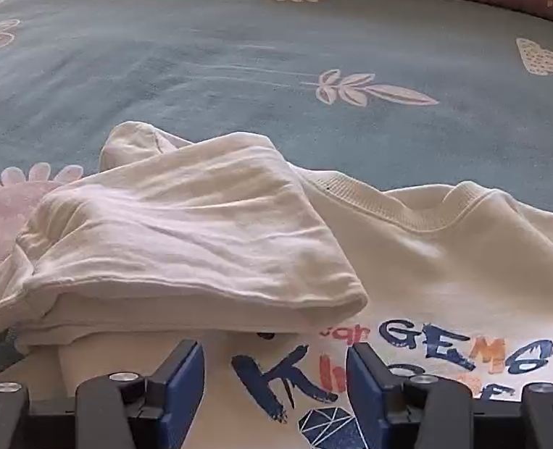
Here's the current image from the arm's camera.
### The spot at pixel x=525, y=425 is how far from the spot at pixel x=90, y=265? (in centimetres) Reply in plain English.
The straight-line distance between the spot at pixel x=90, y=265 and the spot at pixel x=525, y=425 is 17.1 cm.

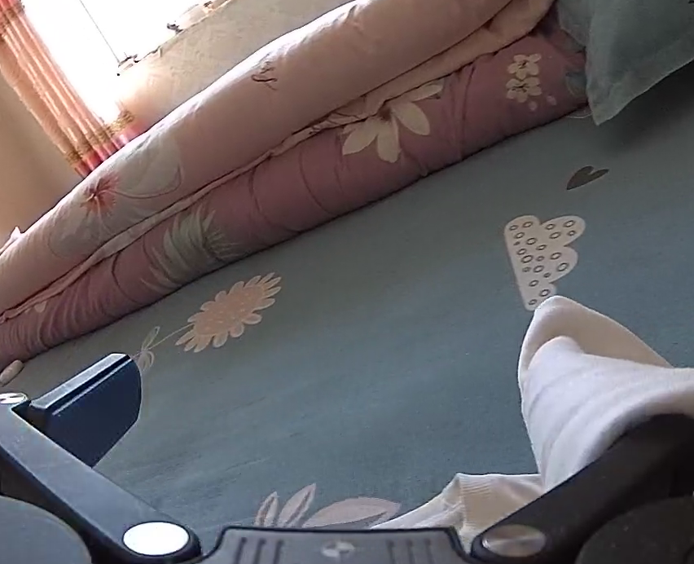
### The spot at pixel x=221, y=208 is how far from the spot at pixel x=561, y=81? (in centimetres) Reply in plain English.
The straight-line distance between the spot at pixel x=561, y=81 and the spot at pixel x=221, y=208 is 48.7 cm.

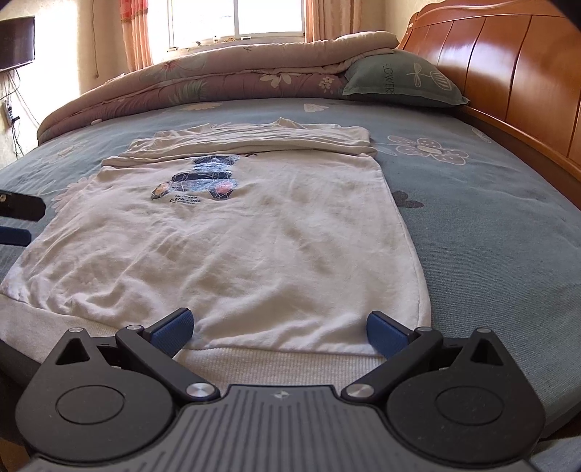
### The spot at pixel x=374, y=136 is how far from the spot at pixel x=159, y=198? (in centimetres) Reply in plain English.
The straight-line distance between the spot at pixel x=159, y=198 and the spot at pixel x=374, y=136 is 40.2 cm.

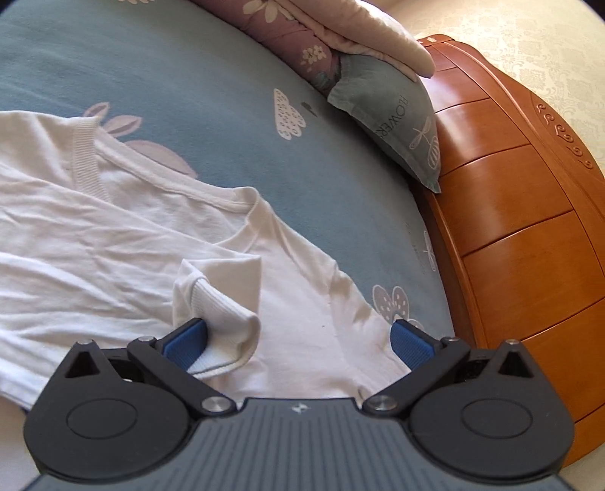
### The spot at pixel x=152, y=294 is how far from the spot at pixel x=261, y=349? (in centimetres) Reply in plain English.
The straight-line distance between the spot at pixel x=261, y=349 and the spot at pixel x=152, y=294 is 8.4 cm.

